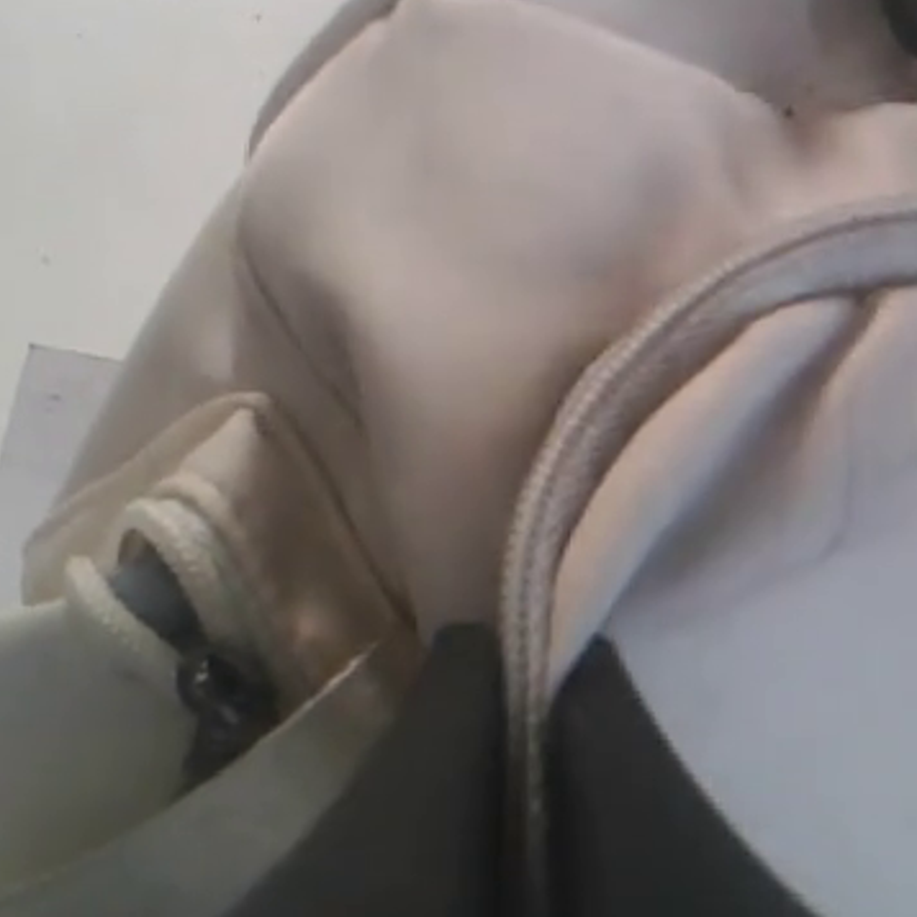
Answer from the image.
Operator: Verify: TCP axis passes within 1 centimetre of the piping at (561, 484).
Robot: No
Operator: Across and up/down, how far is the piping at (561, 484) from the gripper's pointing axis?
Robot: Right: 0.4 cm, then up: 2.2 cm
